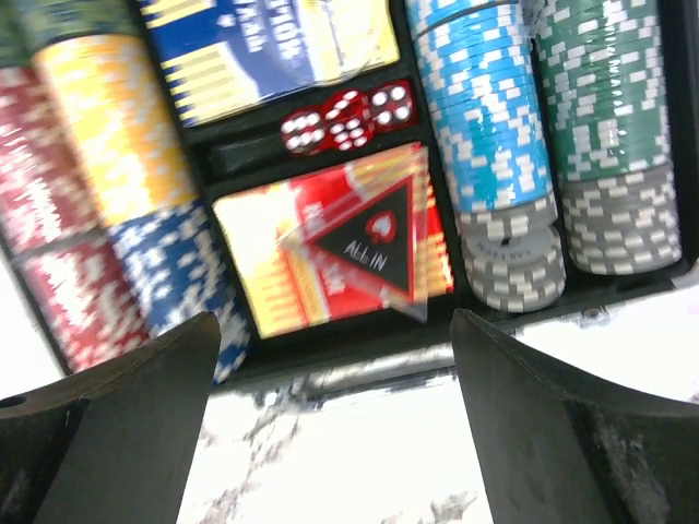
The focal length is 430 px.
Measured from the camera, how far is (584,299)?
0.174 m

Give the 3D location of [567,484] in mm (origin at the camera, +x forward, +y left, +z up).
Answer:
(71, -36, -37)

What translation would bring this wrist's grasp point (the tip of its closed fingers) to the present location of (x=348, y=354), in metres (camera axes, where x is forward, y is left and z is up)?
(0.039, -0.005, -0.020)

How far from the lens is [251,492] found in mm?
260

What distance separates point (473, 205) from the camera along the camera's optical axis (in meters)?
0.165

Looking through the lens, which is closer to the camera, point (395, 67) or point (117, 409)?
point (117, 409)

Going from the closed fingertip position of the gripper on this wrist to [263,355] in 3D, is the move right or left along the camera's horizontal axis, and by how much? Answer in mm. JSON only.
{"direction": "left", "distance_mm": 35}

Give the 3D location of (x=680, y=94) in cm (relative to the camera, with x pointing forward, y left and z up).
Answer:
(15.4, -12.0, 6.2)

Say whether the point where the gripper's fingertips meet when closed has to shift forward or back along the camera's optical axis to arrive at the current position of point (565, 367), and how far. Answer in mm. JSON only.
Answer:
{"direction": "back", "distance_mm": 57}

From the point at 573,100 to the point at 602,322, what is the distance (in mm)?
120

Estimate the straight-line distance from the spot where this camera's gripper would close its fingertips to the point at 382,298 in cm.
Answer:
4.5

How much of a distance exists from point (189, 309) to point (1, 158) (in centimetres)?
9.2

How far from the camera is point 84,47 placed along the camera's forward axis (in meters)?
0.155

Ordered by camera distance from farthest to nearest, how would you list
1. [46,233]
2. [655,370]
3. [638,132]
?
[655,370]
[46,233]
[638,132]

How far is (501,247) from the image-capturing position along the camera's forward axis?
16.9 cm

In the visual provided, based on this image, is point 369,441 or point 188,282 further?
point 369,441

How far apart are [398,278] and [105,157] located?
0.125m

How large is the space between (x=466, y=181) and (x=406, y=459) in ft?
0.547

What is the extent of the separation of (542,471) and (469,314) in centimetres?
6.0

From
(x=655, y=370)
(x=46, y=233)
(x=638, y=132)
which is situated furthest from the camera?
(x=655, y=370)

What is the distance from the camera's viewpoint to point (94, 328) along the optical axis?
18.4 centimetres

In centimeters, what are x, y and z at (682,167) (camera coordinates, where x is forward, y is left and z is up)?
(16.1, -12.5, 3.7)

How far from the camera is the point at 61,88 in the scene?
15.9 cm

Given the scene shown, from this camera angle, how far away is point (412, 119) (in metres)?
0.174

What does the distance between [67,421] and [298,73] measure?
0.472 ft

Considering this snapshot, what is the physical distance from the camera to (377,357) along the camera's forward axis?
18.9 centimetres

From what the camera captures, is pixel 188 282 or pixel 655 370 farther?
pixel 655 370
